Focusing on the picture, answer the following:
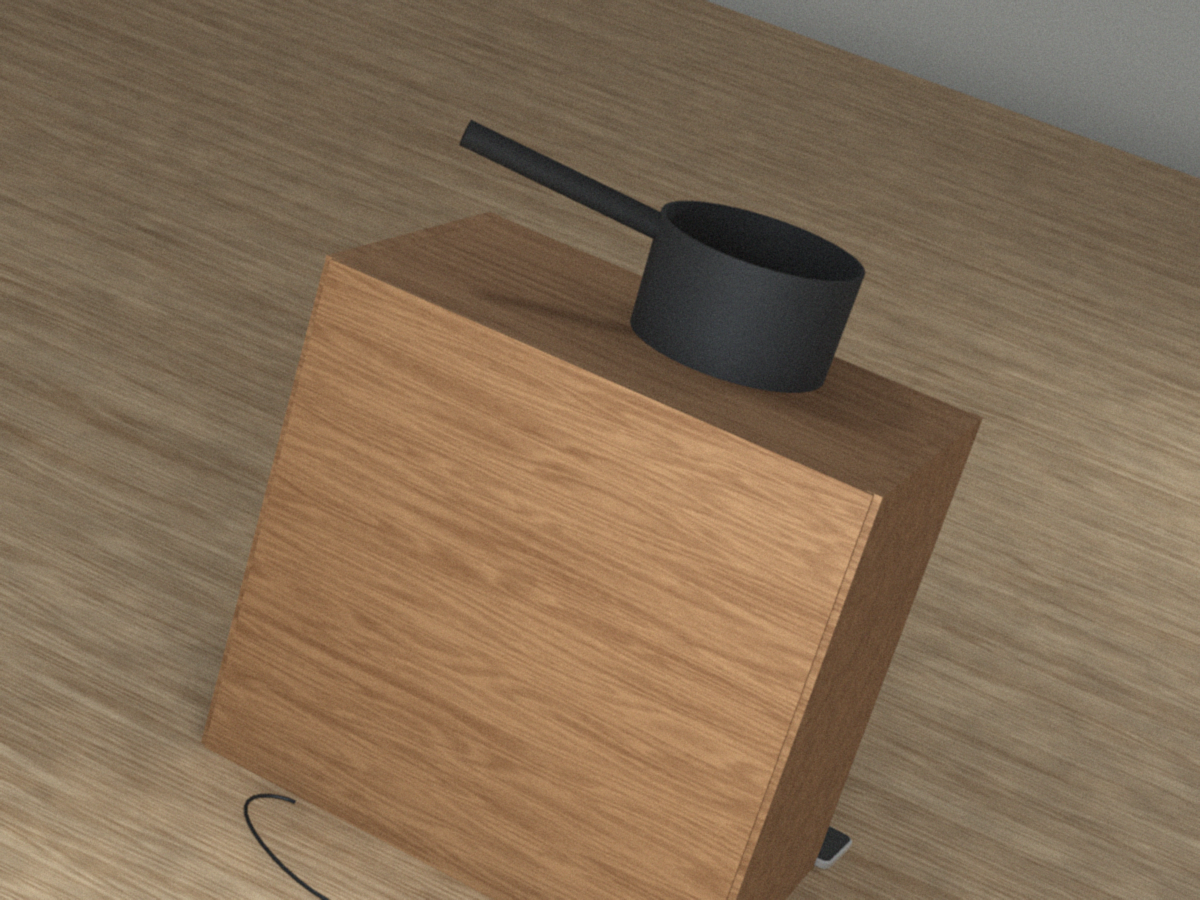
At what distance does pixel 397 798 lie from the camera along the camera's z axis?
180.8 centimetres

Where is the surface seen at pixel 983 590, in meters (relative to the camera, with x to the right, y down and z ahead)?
(0.469, 0.172, 2.733)

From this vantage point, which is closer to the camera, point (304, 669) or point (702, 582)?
point (702, 582)

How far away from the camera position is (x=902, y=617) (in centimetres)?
187.6

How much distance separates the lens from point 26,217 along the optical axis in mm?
2981

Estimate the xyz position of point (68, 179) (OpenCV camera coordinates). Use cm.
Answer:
(-75.7, -38.5, 318.3)

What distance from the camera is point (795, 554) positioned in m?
1.619

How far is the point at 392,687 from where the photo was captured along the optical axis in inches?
70.36

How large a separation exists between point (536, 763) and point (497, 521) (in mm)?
195

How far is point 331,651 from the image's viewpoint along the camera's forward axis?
1.804 metres

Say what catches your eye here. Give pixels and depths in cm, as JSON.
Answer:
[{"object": "pot", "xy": [711, 287], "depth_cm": 171.0}]

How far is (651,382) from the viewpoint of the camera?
1674 mm

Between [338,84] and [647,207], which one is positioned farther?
[338,84]

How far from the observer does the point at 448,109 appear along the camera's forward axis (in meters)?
4.246

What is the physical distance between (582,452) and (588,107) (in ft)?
9.948

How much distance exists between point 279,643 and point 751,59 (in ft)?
13.462

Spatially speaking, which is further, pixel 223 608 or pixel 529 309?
pixel 223 608

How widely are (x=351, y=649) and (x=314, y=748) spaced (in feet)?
0.321
